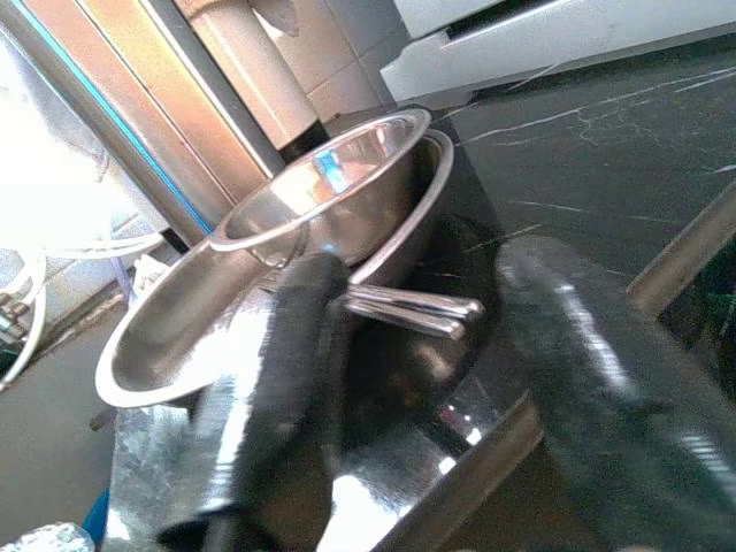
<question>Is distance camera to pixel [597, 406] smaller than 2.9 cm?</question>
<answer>nope</answer>
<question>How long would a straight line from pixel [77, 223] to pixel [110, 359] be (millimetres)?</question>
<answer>359</answer>
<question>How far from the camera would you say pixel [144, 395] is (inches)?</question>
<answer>6.6</answer>
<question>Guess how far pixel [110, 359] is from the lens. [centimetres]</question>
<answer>21.2</answer>
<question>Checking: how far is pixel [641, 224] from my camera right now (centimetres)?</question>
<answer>14.2</answer>
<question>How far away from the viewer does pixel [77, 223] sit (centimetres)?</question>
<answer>49.8</answer>
